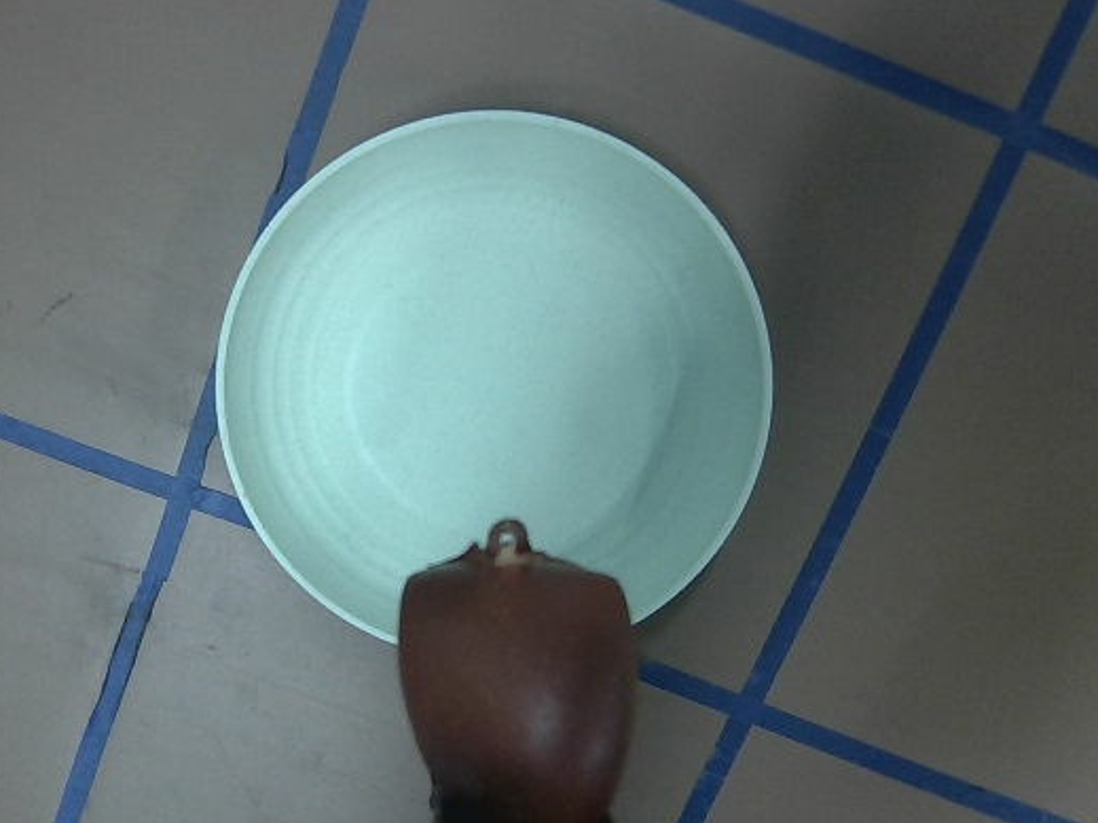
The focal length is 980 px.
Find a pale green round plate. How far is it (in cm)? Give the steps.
Position in the image: (496, 320)
Endpoints: (219, 392), (769, 349)
Size in pixels = √((769 − 219)² + (392 − 349)²) = 552 px
Real size ≈ 19.7 cm
Depth = focal length × real size ÷ size in pixels = 980 × 19.7 ÷ 552 = 35.0 cm
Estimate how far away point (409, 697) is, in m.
0.141
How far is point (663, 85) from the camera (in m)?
0.356
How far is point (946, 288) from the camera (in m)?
0.362
